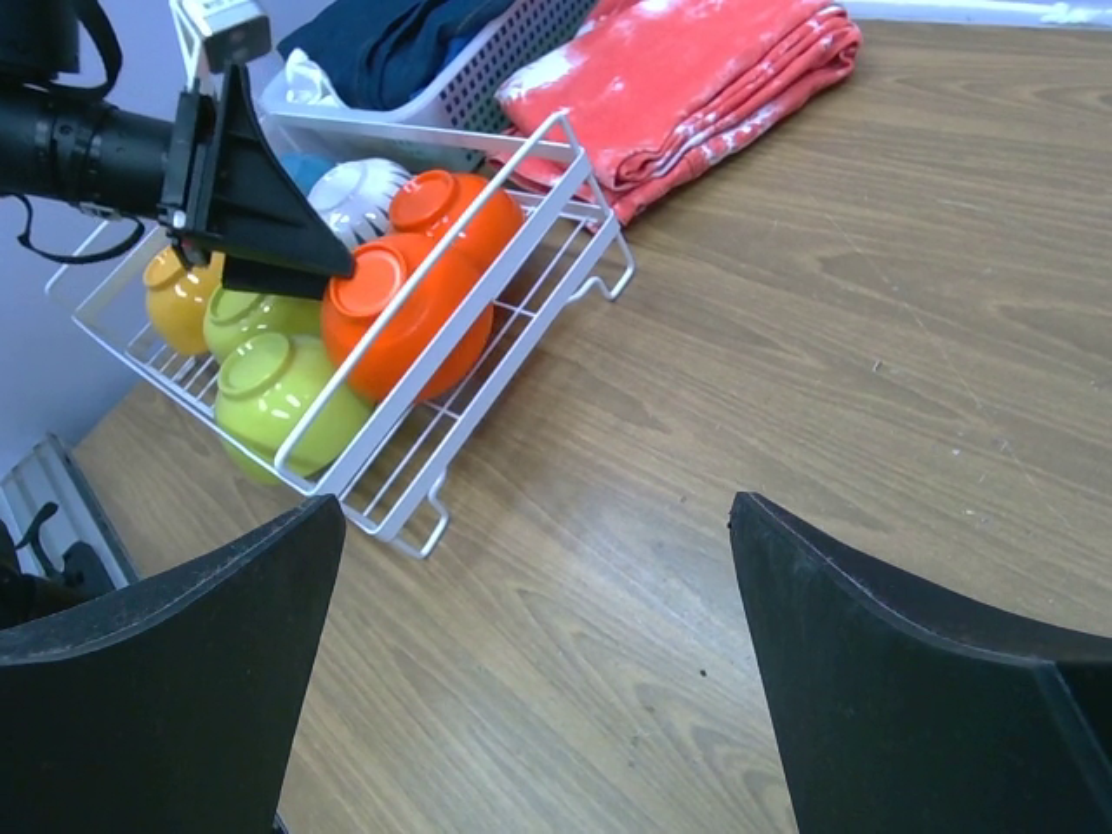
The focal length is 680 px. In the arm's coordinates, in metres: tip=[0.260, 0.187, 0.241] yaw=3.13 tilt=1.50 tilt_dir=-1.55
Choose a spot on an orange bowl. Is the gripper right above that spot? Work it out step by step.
Orange bowl: at (357, 299)
Where the gripper would land: (731, 720)
Offset right in the image: about -0.153 m
Offset up in the image: about 0.210 m
Image right, in the arm's axes = (cos(yaw), sin(yaw)) = (cos(3.13), sin(3.13)) = (-1.000, 0.012)
Image up, in the arm's axes = (-sin(yaw), cos(yaw)) = (-0.012, -1.000)
Move = offset right * image right + offset up * image up = -0.153 * (-1.000, 0.012) + 0.210 * (-0.012, -1.000) = (0.150, -0.212) m
Goal = tip + move = (0.260, 0.187) + (0.150, -0.212) = (0.410, -0.025) m
Length of the move = sqrt(0.150^2 + (-0.212)^2) = 0.260 m
Lined up (within 0.02 m)? 0.260 >= 0.02, so no
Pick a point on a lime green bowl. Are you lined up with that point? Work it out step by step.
Lime green bowl: at (271, 377)
Where the gripper would land: (731, 720)
Offset right in the image: about -0.234 m
Offset up in the image: about 0.198 m
Image right, in the arm's axes = (cos(yaw), sin(yaw)) = (cos(3.13), sin(3.13)) = (-1.000, 0.012)
Image up, in the arm's axes = (-sin(yaw), cos(yaw)) = (-0.012, -1.000)
Move = offset right * image right + offset up * image up = -0.234 * (-1.000, 0.012) + 0.198 * (-0.012, -1.000) = (0.232, -0.201) m
Goal = tip + move = (0.260, 0.187) + (0.232, -0.201) = (0.492, -0.014) m
Length of the move = sqrt(0.232^2 + (-0.201)^2) = 0.307 m
Lined up (within 0.02 m)? 0.307 >= 0.02, so no
